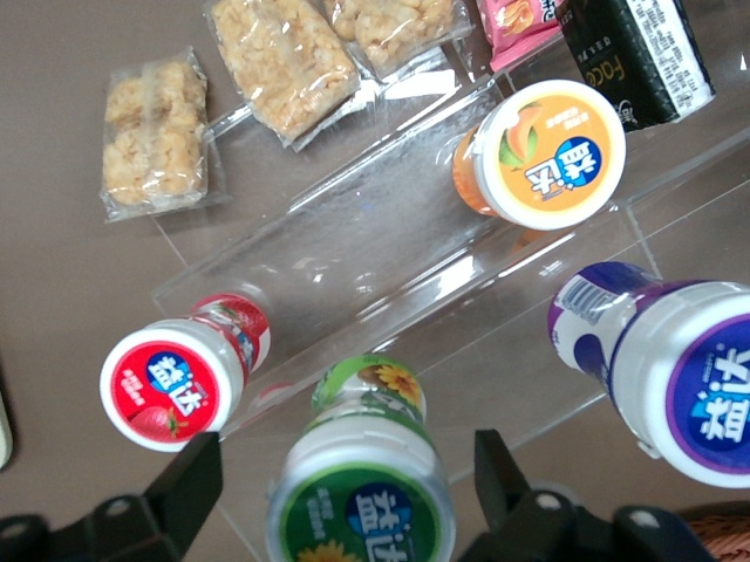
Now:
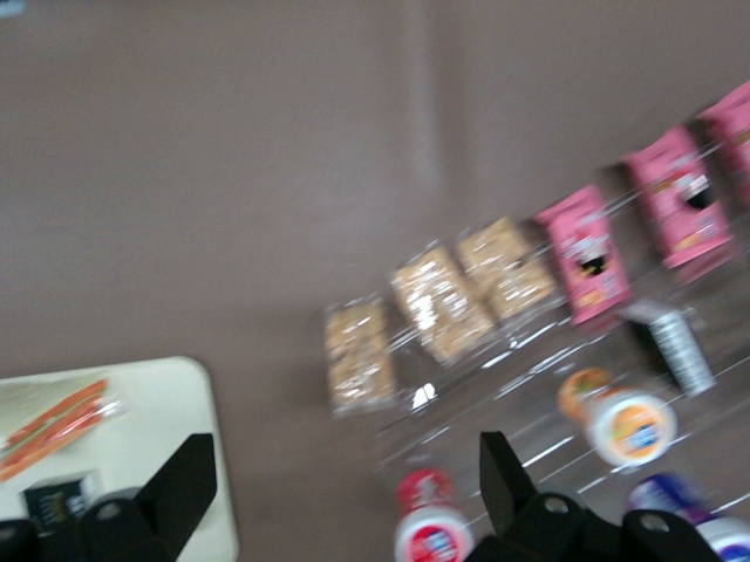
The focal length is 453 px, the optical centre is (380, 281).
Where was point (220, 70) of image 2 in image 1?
out of view
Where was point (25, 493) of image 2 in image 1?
out of view
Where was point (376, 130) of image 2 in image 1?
out of view
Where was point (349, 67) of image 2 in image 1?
out of view
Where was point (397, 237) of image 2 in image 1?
out of view
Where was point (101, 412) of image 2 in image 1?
out of view
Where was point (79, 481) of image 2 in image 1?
out of view
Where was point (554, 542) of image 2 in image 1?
on the gripper
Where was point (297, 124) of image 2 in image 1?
out of view
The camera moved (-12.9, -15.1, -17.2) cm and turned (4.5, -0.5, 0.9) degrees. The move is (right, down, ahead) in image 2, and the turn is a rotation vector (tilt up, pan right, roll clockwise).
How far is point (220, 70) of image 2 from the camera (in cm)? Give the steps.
Match in image 1: out of view, so can't triangulate
Estimated depth ≈ 49.3 cm
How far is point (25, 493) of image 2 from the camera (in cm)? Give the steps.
Match in image 1: out of view, so can't triangulate
Estimated depth ≈ 51.1 cm
